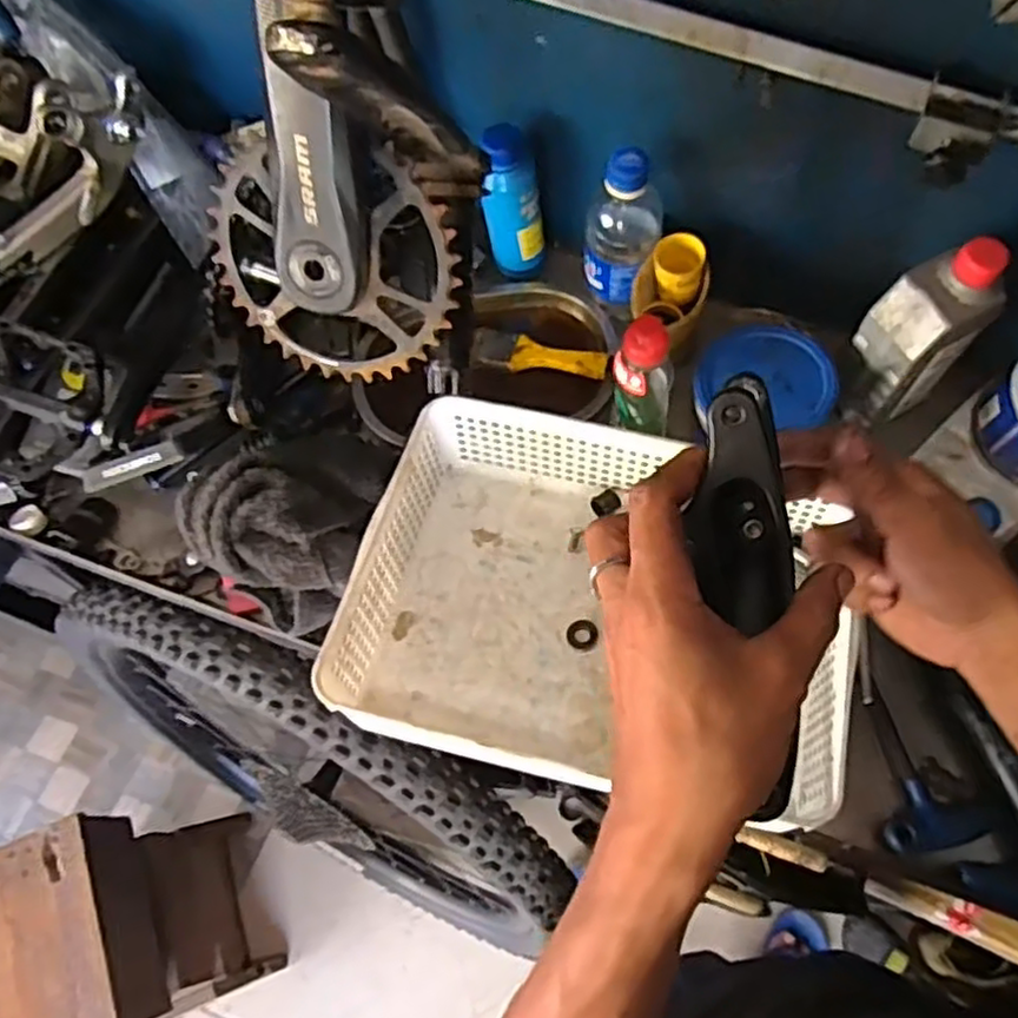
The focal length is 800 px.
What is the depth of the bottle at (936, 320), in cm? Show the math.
Opposite edges: (1001, 240), (844, 419)
Real span ≈ 17.9 cm
Apparent span = √((1001 − 844)² + (419 − 240)²) = 238 px
Distance = focal length × real span / apparent span = 800 × 17.9 / 238 = 60.2 cm
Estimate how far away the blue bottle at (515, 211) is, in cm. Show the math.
Opposite edges: (498, 123), (521, 280)
Real span ≈ 13.5 cm
Apparent span = √((521 − 498)² + (280 − 123)²) = 159 px
Distance = focal length × real span / apparent span = 800 × 13.5 / 159 = 67.9 cm
